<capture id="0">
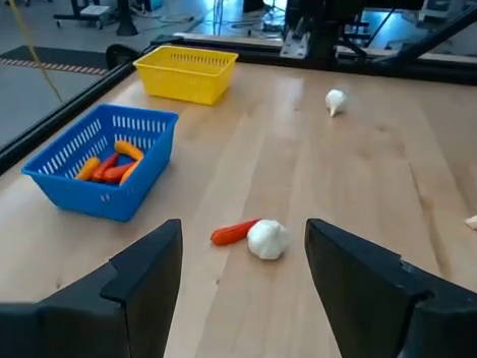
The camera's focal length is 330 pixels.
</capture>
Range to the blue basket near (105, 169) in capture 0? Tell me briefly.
About 15.0 in from the camera.

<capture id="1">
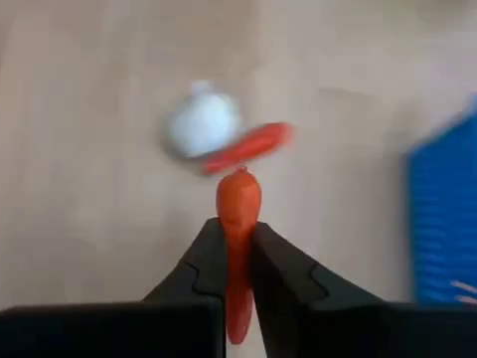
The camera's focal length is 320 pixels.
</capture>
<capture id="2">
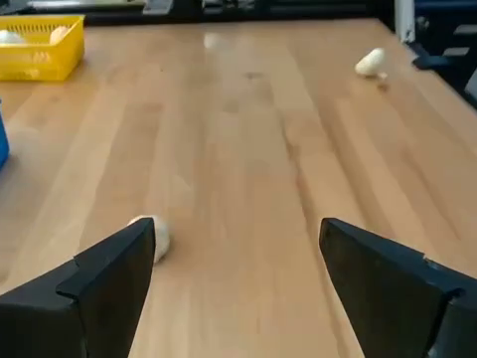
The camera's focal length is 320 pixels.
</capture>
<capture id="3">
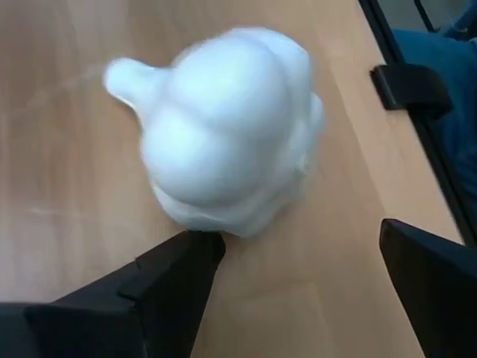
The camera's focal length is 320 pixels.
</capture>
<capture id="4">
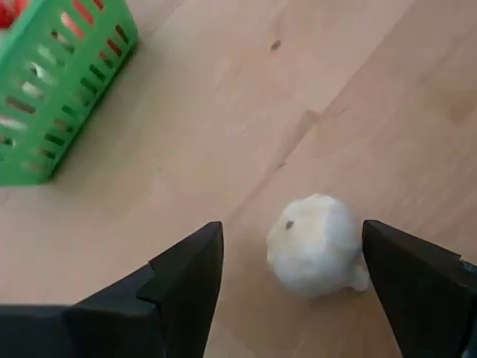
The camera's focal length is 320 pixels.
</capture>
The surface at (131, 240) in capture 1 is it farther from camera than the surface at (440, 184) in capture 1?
no

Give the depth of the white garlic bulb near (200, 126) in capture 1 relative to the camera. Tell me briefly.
Approximately 6.0 in.

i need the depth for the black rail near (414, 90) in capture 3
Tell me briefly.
Maybe 6.4 in.

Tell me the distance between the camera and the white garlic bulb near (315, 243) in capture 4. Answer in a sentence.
I'd say 3.8 in.

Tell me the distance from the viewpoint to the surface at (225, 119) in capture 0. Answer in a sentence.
It's roughly 20.2 in from the lens.

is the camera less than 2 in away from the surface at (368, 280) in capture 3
no

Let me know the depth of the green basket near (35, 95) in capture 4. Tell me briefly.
5.0 in, roughly.

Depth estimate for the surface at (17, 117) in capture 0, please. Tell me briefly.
Roughly 85.5 in.

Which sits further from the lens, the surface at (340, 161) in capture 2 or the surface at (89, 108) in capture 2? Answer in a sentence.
It's the surface at (89, 108) in capture 2.

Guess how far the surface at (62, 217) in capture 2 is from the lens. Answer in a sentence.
It's 10.5 in away.

